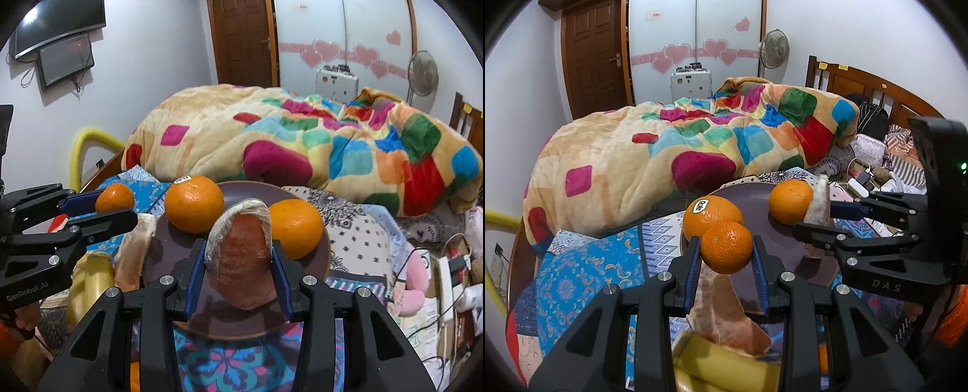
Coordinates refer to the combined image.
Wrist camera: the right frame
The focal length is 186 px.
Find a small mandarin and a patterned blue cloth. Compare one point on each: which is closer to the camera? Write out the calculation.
Small mandarin: pixel (727, 247), depth ≈ 9.9 cm
Patterned blue cloth: pixel (585, 271), depth ≈ 17.8 cm
Compare the depths: 9.9 < 17.8
Answer: small mandarin
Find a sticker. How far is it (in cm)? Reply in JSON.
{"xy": [701, 206], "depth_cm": 18.8}
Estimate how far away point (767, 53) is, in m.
1.282
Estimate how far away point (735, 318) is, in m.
0.130
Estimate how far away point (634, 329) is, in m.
0.129
